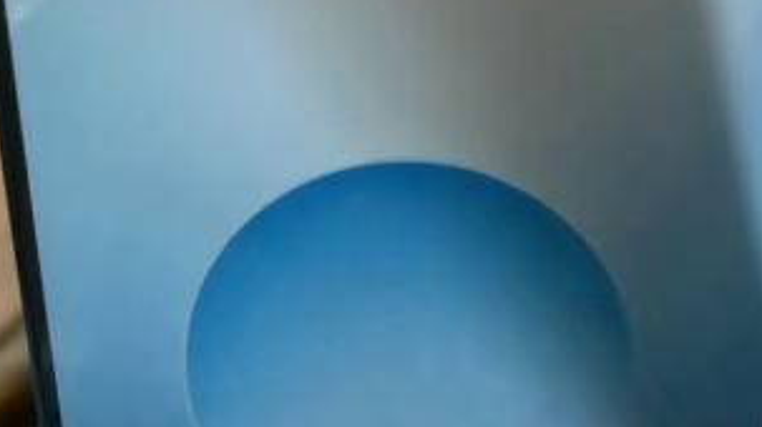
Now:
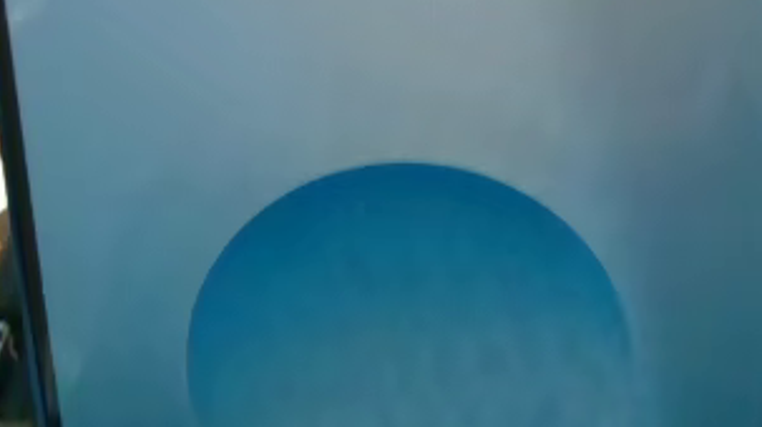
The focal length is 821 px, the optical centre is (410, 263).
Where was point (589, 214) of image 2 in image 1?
moved
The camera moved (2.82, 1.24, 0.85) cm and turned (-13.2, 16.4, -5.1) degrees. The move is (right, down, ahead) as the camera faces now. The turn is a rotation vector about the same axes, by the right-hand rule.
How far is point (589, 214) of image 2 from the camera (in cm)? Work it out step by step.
Match in image 1: it moved, so can't triangulate
Depth by eye ≈ 7.5 cm
